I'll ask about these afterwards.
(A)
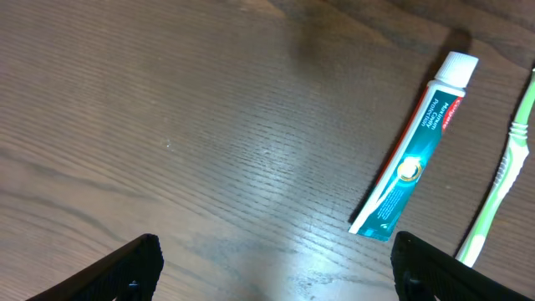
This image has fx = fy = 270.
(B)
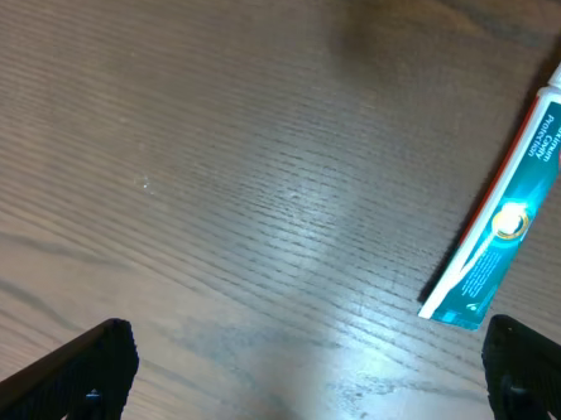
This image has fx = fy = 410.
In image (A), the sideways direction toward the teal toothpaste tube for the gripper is right.
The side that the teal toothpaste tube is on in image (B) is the right.
